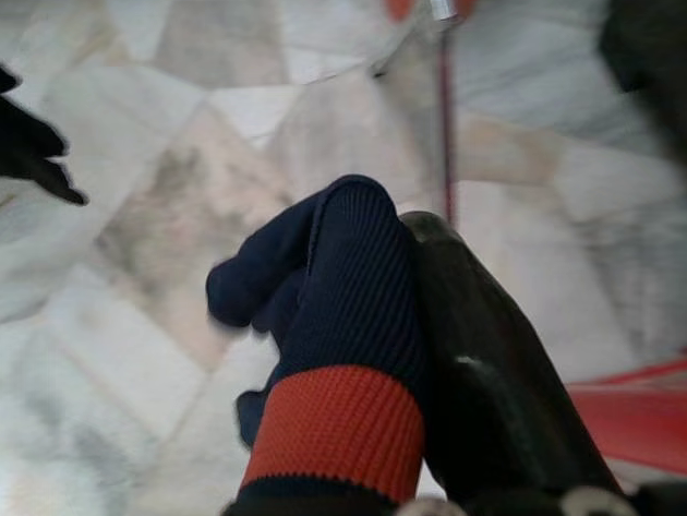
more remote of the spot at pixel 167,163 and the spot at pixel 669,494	the spot at pixel 167,163
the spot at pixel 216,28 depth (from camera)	93.9 centimeters
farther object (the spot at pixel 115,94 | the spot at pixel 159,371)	the spot at pixel 115,94
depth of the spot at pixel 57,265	76.9 centimeters
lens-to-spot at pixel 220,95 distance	87.6 centimeters
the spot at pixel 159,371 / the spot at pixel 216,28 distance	71.8 centimeters
